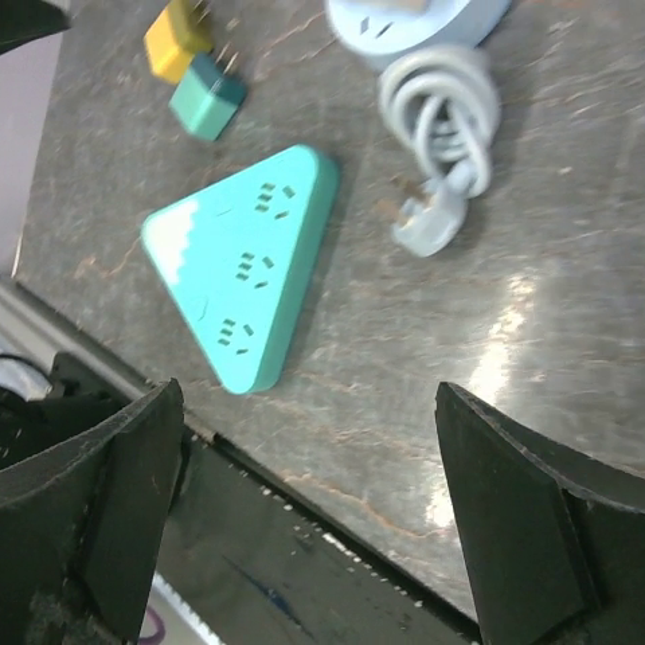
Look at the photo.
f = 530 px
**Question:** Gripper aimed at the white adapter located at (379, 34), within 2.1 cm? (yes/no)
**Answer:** No.

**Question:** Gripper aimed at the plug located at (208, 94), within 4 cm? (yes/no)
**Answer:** No.

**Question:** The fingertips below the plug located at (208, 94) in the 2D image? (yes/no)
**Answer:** Yes.

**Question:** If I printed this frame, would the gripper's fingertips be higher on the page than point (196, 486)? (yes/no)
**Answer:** Yes.

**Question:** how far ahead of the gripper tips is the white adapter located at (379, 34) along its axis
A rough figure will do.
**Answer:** For the fingertips to be even with the white adapter located at (379, 34), the arm must advance 20 cm.

